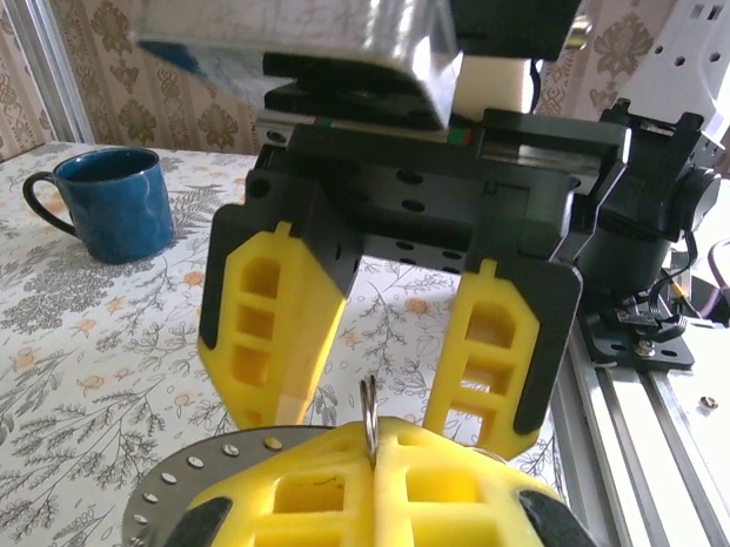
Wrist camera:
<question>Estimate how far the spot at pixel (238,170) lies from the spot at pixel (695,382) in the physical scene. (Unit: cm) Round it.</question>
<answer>Around 56cm, point to point.</answer>
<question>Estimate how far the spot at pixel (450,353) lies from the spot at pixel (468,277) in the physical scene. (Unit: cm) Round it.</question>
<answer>Around 2cm, point to point.</answer>
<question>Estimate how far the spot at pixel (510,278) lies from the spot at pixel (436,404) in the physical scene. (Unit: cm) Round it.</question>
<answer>Around 3cm, point to point.</answer>
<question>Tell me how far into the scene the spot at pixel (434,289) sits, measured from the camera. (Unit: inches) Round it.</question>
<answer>Roughly 16in.</answer>
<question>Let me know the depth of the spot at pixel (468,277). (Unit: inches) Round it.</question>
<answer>Depth: 4in.</answer>
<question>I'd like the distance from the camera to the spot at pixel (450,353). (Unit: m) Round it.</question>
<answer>Depth: 0.11m.</answer>
